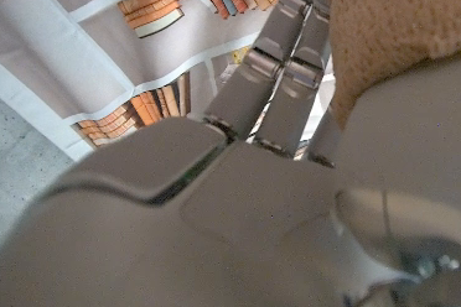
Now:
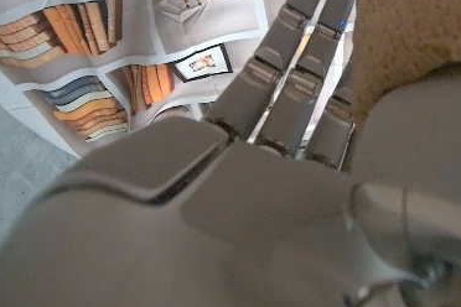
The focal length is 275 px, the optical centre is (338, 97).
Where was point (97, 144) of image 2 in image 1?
hidden
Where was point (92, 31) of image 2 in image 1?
[168, 109]
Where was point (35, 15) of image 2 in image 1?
[125, 105]
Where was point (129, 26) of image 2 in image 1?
[196, 100]
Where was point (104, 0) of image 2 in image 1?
[176, 82]
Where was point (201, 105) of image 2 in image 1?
hidden
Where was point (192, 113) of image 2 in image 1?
hidden
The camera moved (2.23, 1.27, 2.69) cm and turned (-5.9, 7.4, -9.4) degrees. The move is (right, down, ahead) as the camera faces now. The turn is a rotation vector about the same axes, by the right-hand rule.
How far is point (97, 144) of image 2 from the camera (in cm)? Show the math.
Match in image 1: hidden, so can't triangulate
Depth ≈ 68.3 cm
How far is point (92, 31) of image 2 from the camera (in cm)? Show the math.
Match in image 1: (168, 109)
Lens distortion: small, but non-square pixels can throw off triangulation
Depth ≈ 50.9 cm
